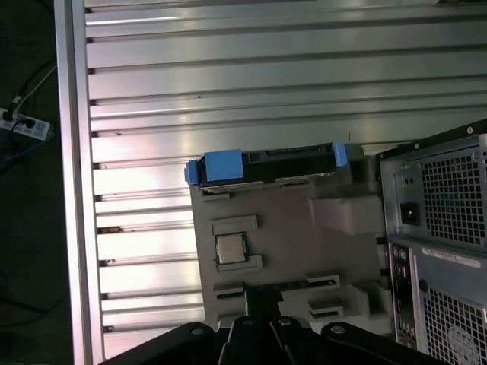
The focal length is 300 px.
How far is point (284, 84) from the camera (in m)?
0.38
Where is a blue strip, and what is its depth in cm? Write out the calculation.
Position in the image: (338, 148)
Endpoints: (338, 142), (342, 166)
Span in the image = sqrt((342 - 338)^2 + (166 - 142)^2) = 24 px
Physical span: about 1.7 cm
Distance = focal length * physical span / span in the image = 300 * 1.7 / 24 = 21.2 cm
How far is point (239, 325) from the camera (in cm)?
10.9
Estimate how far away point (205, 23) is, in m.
0.38
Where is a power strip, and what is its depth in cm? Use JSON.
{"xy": [39, 131], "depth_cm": 117.9}
